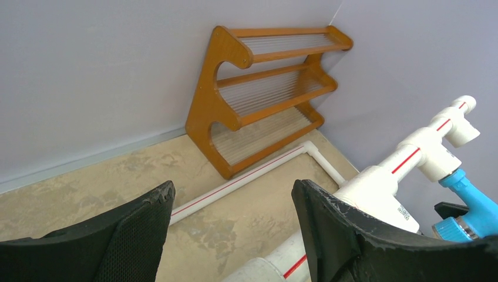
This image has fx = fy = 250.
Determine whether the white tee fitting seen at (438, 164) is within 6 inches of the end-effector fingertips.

No

